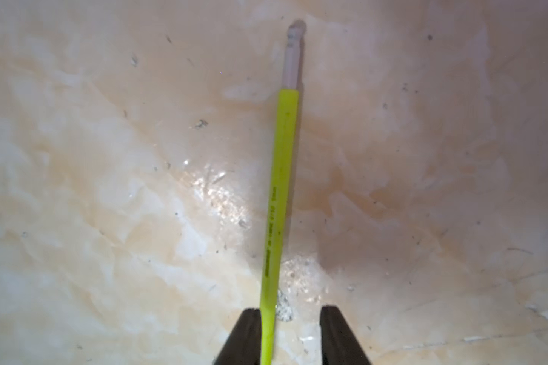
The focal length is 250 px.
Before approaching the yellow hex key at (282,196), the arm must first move 0.2 in left and 1.5 in up.
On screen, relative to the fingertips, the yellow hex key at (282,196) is higher.
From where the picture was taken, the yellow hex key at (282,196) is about 3.9 in away.
